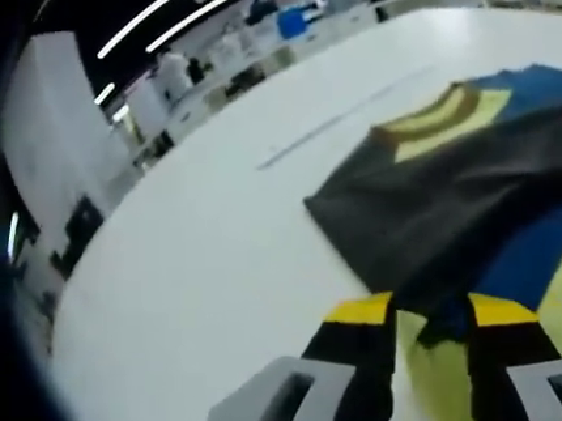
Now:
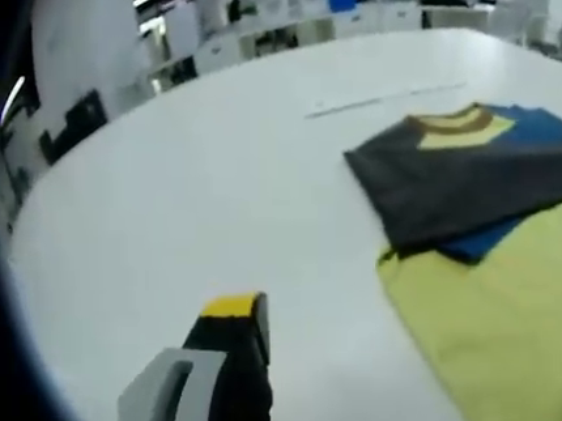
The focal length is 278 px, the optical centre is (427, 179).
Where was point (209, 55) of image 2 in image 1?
[179, 123]
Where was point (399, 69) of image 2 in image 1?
[357, 74]
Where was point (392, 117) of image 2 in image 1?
[357, 134]
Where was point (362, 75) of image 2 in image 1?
[318, 94]
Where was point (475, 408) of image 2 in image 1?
out of view
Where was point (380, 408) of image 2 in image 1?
out of view
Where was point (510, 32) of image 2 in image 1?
out of view
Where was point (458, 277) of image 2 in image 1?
hidden
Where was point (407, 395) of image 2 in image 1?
out of view
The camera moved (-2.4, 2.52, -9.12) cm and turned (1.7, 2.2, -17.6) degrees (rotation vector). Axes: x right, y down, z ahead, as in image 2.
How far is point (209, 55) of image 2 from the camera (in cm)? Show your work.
In image 1: (179, 123)
Lens distortion: too large to triangulate
Depth ≈ 143.9 cm
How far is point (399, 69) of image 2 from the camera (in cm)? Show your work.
In image 1: (357, 74)
Lens distortion: too large to triangulate
Depth ≈ 57.8 cm
